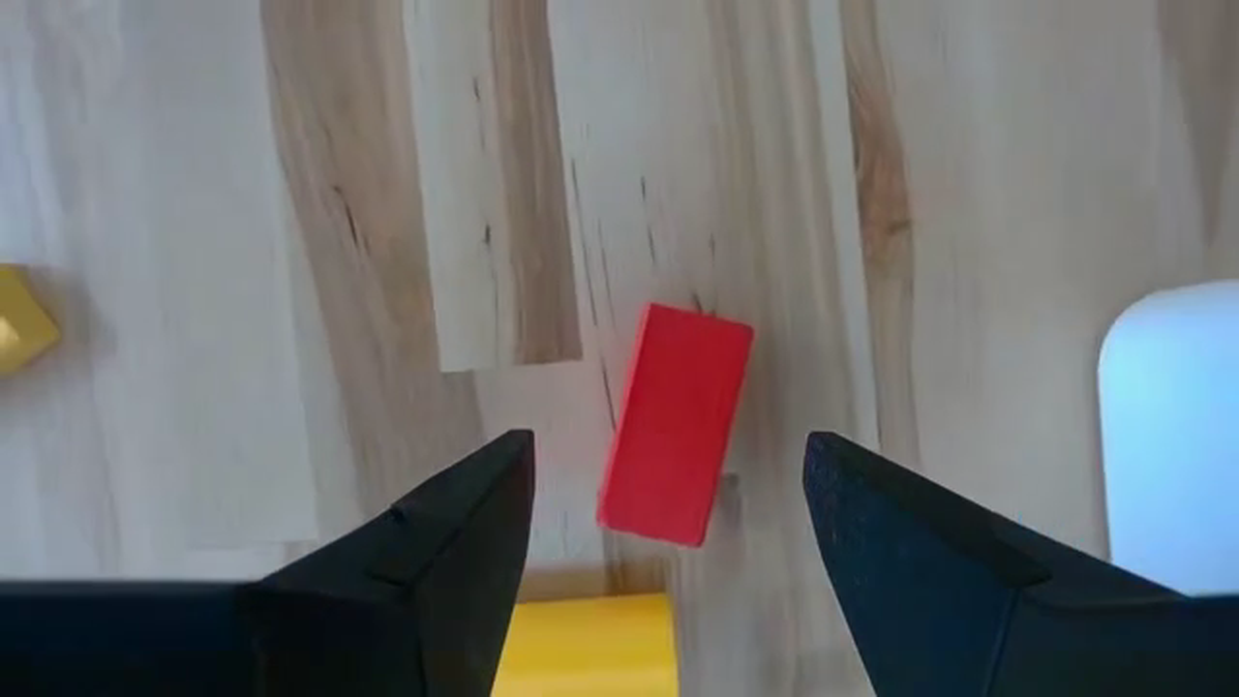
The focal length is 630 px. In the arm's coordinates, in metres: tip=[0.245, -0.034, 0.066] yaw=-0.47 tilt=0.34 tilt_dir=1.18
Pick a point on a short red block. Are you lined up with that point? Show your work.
Short red block: pixel (676, 421)
Where the gripper would land: (670, 425)
Error right in the picture ≈ 0.003 m
Error up in the picture ≈ 0.001 m
Picture right, in the arm's axes = (cos(yaw), sin(yaw)) = (cos(-0.47), sin(-0.47)) = (0.892, -0.453)
Picture up, in the arm's axes = (-sin(yaw), cos(yaw)) = (0.453, 0.892)
Move = error right × picture right + error up × picture up = 0.003 × (0.892, -0.453) + 0.001 × (0.453, 0.892) = (0.003, 0.000) m
Target = tip + move = (0.245, -0.034) + (0.003, 0.000) = (0.248, -0.034) m
Length of the move = √(0.003² + 0.000²) = 0.003 m
Lined up (within 0.02 m)? 0.003 < 0.02, so yes
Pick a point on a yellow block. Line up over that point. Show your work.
Yellow block: pixel (585, 649)
Where the gripper would land: (670, 425)
Error right in the picture ≈ -0.023 m
Error up in the picture ≈ -0.063 m
Picture right, in the arm's axes = (cos(yaw), sin(yaw)) = (cos(-0.47), sin(-0.47)) = (0.892, -0.453)
Picture up, in the arm's axes = (-sin(yaw), cos(yaw)) = (0.453, 0.892)
Move = error right × picture right + error up × picture up = -0.023 × (0.892, -0.453) + (-0.063) × (0.453, 0.892) = (-0.049, -0.046) m
Target = tip + move = (0.245, -0.034) + (-0.049, -0.046) = (0.196, -0.080) m
Length of the move = √((-0.049)² + (-0.046)²) = 0.067 m
Lined up before moving (within 0.02 m)? 0.067 ≥ 0.02, so no
